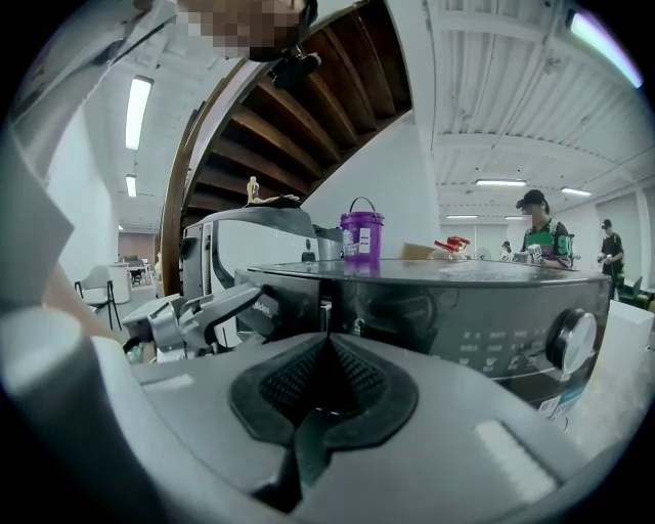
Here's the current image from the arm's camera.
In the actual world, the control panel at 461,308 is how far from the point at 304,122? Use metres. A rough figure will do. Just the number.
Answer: 1.48
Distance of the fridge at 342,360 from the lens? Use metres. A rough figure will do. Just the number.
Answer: Not in view.
